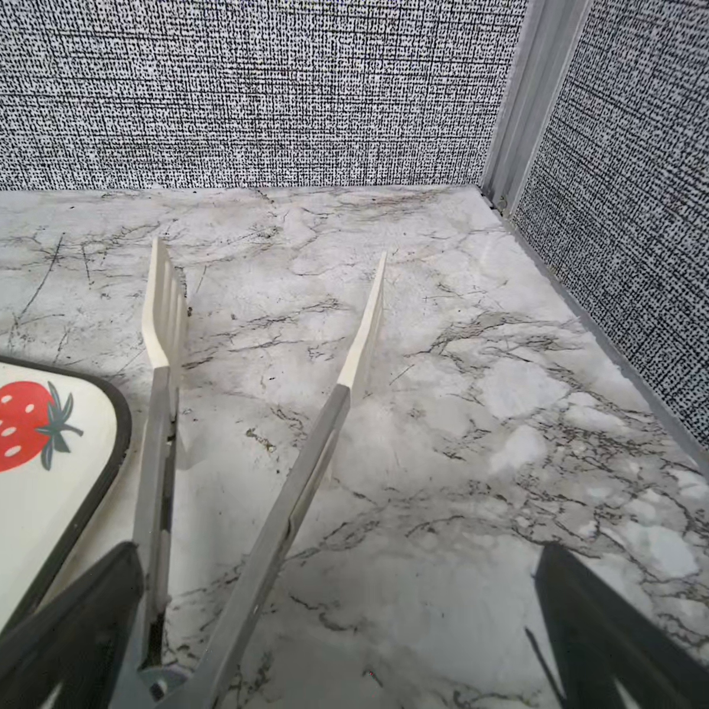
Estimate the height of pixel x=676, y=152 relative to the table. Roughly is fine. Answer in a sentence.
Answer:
Relative to the table, the height of pixel x=676, y=152 is 9 cm.
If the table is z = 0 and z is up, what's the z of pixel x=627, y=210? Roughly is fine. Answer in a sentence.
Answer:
Pixel x=627, y=210 is 4 cm above the table.
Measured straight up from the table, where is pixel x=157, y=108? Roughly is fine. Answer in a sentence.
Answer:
Measured up from the table, pixel x=157, y=108 is at 5 cm.
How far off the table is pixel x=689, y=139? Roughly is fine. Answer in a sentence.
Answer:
Relative to the table, the height of pixel x=689, y=139 is 10 cm.
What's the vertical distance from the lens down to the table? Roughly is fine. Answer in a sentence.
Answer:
The lens's height over the table is 18 cm.
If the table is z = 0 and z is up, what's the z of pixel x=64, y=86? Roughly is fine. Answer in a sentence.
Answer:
Relative to the table, the height of pixel x=64, y=86 is 7 cm.
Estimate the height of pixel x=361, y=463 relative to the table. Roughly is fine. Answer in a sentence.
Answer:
Measured up from the table, pixel x=361, y=463 is at 0 cm.
